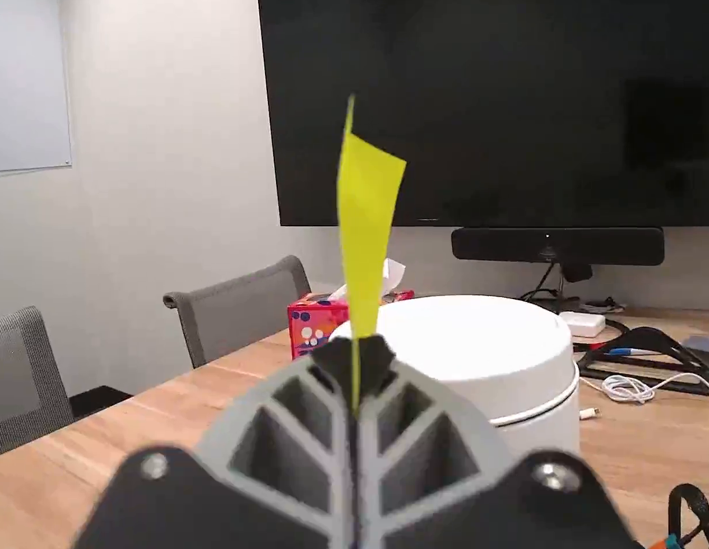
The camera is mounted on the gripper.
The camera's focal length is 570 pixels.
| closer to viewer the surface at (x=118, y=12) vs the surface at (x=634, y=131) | surface at (x=634, y=131) |
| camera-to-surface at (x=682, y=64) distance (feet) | 3.2 |
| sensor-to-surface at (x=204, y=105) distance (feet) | 6.5 |
